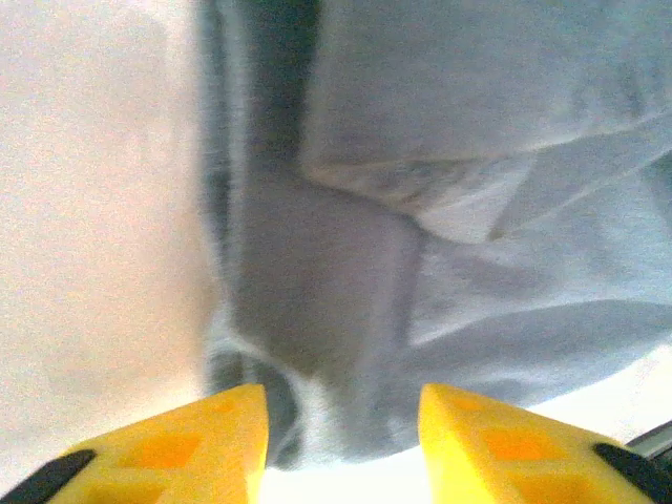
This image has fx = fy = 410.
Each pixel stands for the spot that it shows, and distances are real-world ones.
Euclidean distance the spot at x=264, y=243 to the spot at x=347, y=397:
6cm
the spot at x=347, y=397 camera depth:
13cm
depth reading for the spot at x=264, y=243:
9cm
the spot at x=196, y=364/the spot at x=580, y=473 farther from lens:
The spot at x=196, y=364
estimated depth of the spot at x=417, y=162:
10cm
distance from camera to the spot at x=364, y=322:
12cm
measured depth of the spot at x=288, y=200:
9cm
